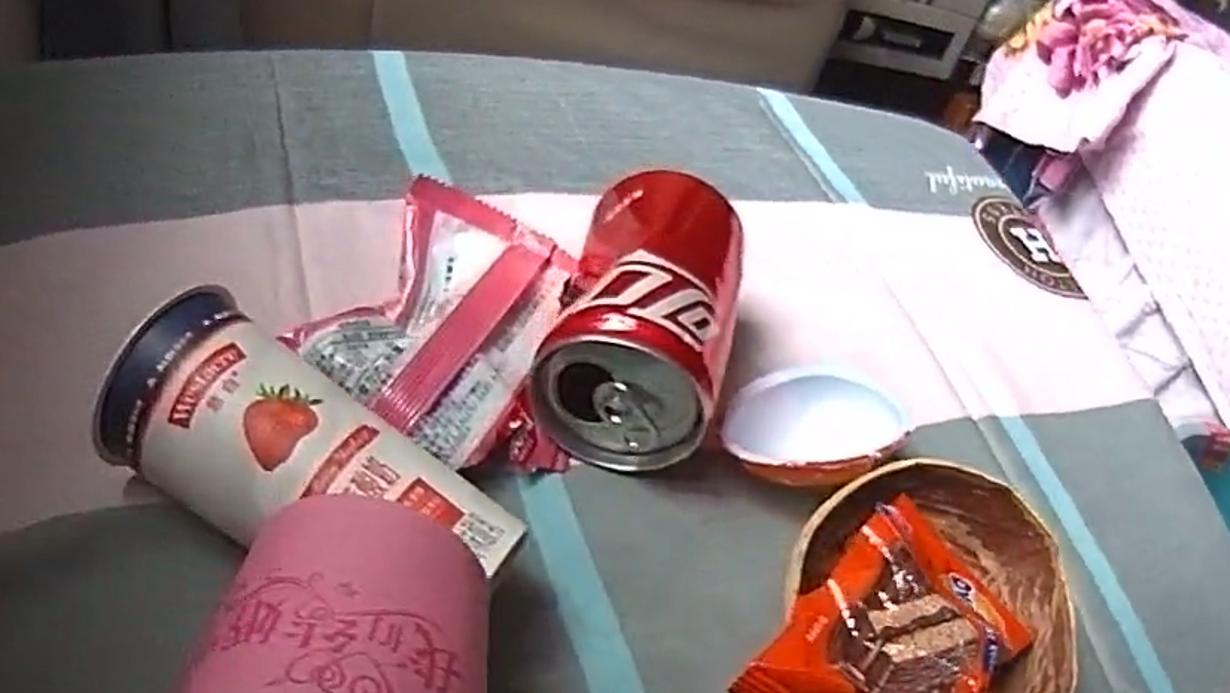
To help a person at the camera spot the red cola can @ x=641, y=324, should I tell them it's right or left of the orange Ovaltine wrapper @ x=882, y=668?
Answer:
Left
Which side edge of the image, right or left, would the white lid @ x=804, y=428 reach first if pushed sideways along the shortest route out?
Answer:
Right
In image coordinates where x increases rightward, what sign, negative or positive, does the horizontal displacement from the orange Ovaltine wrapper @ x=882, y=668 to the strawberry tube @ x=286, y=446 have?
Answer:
Negative
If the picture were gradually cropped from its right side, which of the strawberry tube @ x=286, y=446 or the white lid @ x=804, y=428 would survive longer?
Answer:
The strawberry tube
